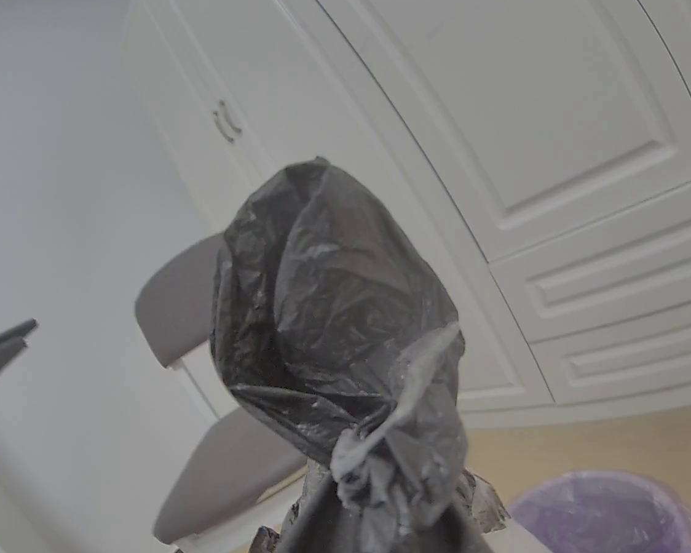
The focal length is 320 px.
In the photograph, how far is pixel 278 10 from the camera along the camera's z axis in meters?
0.534

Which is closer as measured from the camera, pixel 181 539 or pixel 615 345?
pixel 181 539

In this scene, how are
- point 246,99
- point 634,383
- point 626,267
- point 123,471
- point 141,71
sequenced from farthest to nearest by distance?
point 141,71
point 123,471
point 246,99
point 634,383
point 626,267

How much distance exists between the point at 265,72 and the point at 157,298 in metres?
0.562

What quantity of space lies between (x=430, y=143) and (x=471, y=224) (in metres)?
0.156

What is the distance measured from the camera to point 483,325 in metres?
0.603

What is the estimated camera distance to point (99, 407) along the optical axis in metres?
0.855

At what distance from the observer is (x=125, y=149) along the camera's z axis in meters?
1.120

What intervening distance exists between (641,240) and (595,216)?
81mm

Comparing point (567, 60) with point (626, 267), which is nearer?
point (567, 60)

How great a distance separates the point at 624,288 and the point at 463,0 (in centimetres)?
50.9

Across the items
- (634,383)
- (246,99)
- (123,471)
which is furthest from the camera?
(123,471)

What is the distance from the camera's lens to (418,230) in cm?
59.5

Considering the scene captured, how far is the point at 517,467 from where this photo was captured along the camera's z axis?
58.2cm

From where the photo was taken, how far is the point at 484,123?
1.414 ft

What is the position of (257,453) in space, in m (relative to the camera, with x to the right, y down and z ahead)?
(-0.130, 0.251, 0.414)

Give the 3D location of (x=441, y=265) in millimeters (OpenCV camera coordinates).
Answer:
(184, -21, 590)

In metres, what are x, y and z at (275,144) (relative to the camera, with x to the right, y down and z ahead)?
(-0.167, -0.308, 0.712)

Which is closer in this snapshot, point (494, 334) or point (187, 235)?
point (494, 334)

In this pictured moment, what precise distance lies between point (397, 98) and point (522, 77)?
0.208 meters

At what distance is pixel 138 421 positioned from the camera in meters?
0.912

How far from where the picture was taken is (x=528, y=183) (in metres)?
0.433

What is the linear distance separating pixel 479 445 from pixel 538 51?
84.7 cm
